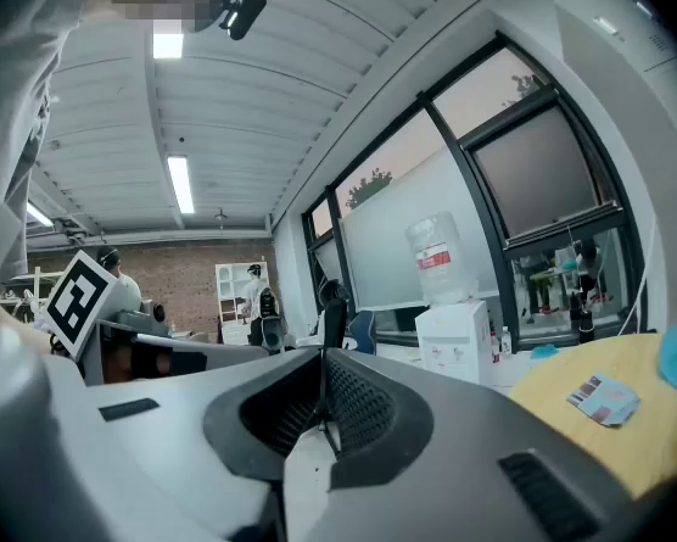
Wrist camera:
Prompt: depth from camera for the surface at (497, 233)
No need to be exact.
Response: Maybe 99 centimetres.

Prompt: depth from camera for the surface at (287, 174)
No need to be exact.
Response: Maybe 247 centimetres.

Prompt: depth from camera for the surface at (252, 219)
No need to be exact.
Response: Maybe 349 centimetres.

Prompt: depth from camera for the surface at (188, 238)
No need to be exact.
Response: Maybe 273 centimetres.

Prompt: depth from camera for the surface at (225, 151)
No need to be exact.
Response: Maybe 169 centimetres.

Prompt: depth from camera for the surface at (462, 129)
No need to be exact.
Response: Maybe 105 centimetres.

